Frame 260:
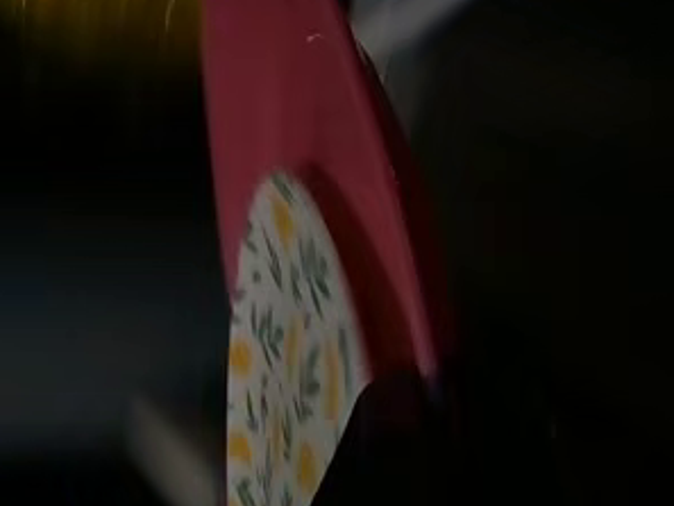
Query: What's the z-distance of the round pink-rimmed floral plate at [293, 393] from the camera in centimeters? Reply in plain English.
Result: The round pink-rimmed floral plate at [293, 393] lies at roughly 17.1 centimeters from the camera.
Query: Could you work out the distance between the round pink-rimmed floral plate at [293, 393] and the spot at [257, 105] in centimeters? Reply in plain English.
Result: The Euclidean distance from the round pink-rimmed floral plate at [293, 393] to the spot at [257, 105] measures 6.3 centimeters.
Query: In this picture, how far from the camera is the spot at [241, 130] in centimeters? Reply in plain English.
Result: The depth of the spot at [241, 130] is 21.1 centimeters.
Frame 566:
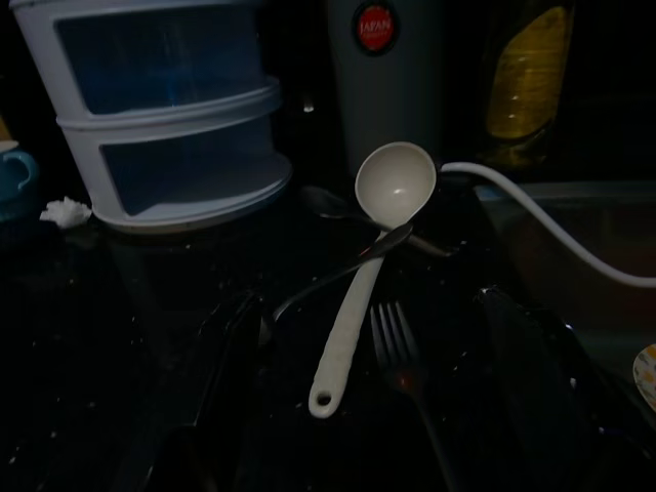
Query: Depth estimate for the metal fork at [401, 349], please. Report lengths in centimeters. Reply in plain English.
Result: Judging by eye, the metal fork at [401, 349] is 24.4 centimeters from the camera.
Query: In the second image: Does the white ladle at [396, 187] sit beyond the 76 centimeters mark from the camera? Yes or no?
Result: no
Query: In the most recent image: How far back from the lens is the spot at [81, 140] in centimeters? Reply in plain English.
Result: The estimated depth of the spot at [81, 140] from the camera is 38.9 centimeters.
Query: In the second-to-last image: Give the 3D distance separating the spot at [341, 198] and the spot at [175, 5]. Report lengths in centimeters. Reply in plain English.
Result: Straight-line distance, the spot at [341, 198] to the spot at [175, 5]: 29.3 centimeters.
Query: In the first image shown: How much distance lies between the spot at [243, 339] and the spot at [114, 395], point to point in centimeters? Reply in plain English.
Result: The straight-line distance between the spot at [243, 339] and the spot at [114, 395] is 17.7 centimeters.
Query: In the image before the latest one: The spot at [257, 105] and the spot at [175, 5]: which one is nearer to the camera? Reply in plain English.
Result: Out of the spot at [257, 105] and the spot at [175, 5], closest to the camera is the spot at [257, 105].
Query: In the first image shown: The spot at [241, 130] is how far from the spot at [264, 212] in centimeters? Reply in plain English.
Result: The vector from the spot at [264, 212] to the spot at [241, 130] has a length of 2.9 centimeters.
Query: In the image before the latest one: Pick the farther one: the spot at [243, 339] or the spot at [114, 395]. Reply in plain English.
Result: Of the pair the spot at [243, 339] and the spot at [114, 395], the one farther out is the spot at [114, 395].
